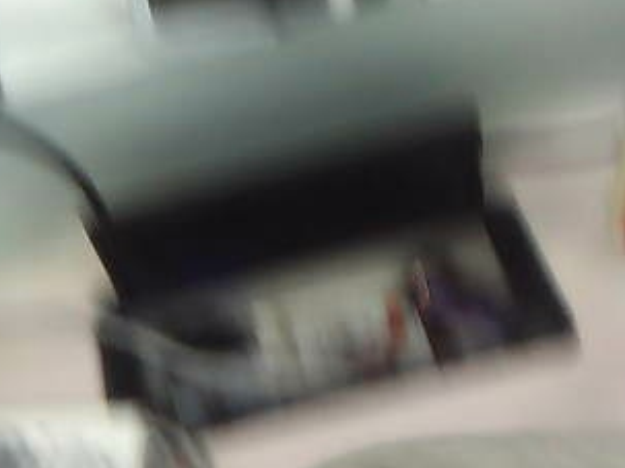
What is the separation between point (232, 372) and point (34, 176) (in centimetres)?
16.2

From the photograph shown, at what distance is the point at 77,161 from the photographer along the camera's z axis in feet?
1.736

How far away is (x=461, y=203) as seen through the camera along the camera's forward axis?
58.0 centimetres

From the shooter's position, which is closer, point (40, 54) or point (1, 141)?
point (1, 141)

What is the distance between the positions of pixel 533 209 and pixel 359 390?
157 mm

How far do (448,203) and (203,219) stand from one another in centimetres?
15.2

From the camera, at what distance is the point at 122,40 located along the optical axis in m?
0.633

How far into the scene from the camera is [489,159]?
1.983 feet

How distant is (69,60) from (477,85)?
0.275 meters

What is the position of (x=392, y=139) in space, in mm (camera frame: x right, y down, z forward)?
(45, -53, 521)

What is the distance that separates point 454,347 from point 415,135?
0.404 ft

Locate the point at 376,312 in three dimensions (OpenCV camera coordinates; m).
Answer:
(0.038, 0.047, 0.569)

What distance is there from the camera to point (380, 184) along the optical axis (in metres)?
0.548

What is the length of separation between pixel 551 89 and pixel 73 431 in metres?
0.347

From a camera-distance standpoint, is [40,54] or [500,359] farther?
[40,54]

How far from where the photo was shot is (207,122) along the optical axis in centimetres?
52.8

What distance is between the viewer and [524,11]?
0.518m

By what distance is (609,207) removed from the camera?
1.710 ft

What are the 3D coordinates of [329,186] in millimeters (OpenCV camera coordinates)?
(9, -27, 538)

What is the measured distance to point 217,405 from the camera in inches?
21.10
